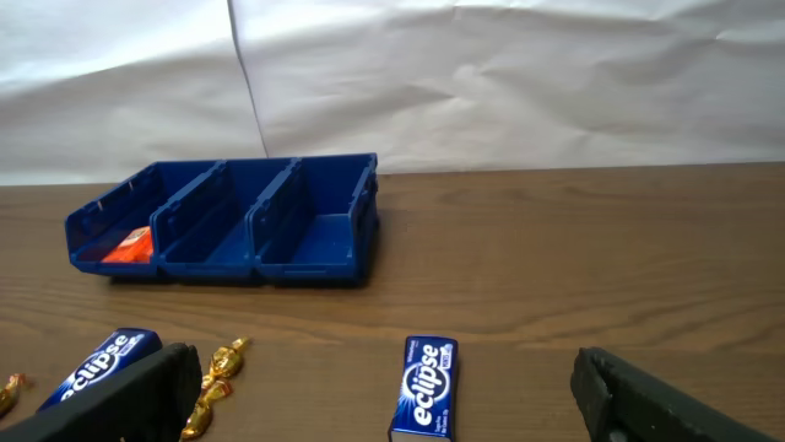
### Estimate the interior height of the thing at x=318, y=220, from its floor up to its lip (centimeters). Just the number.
8

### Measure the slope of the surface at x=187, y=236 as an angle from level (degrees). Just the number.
82

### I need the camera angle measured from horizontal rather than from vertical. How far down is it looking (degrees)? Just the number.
30

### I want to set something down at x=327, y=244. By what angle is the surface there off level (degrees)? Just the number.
1

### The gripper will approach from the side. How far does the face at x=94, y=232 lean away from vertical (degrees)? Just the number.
2

